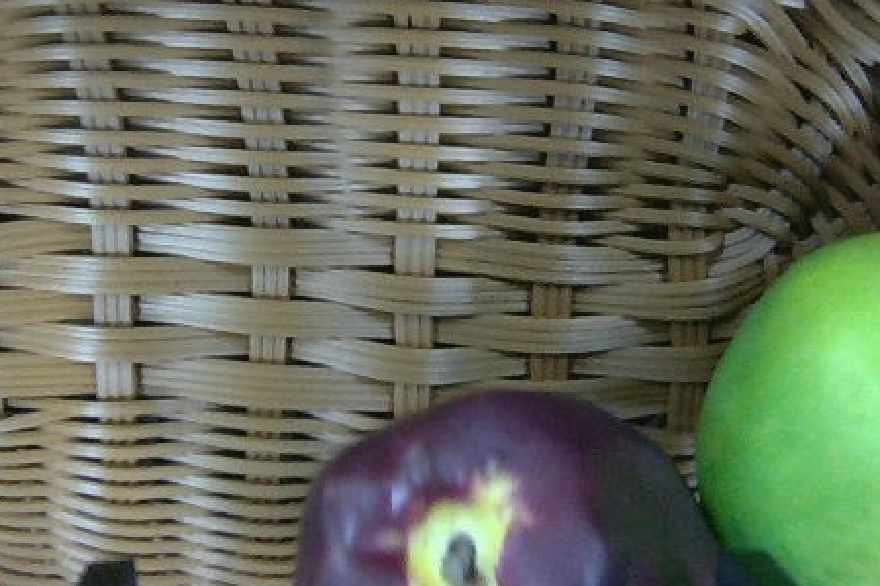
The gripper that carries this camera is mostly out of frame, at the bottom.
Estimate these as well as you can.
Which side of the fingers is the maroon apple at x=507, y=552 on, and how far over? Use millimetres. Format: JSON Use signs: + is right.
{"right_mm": 12}
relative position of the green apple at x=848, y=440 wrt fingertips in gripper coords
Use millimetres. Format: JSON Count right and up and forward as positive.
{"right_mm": 69, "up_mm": 25, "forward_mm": -4}
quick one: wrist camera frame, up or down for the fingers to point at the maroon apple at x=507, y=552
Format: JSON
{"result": "up"}
